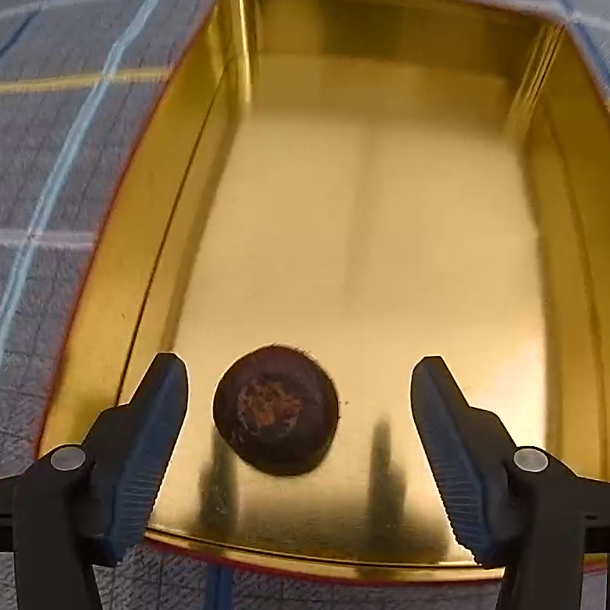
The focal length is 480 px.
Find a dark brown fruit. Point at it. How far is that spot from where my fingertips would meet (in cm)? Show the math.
Where the fingertips would meet: at (296, 363), depth ≈ 13.1 cm
Dark brown fruit: at (275, 406), depth ≈ 13.2 cm
Ahead = object depth - fingertip depth = 13.2 - 13.1 = 0.1 cm
Right of the fingertips ≈ -0.6 cm
Down from the fingertips ≈ 1.4 cm
Distance = √(ahead² + right² + down²) = √(0.1² + (-0.6)² + 1.4²) = 1.5 cm
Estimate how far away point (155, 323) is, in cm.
17.1
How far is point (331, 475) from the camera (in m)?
0.143
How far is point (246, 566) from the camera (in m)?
0.089
